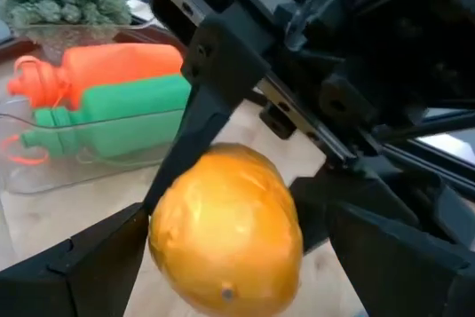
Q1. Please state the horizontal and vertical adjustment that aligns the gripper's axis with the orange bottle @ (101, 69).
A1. left 12.6cm, then up 4.2cm

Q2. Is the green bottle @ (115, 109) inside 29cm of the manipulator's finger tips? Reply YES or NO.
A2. YES

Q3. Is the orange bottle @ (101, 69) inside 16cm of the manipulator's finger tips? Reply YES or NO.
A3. NO

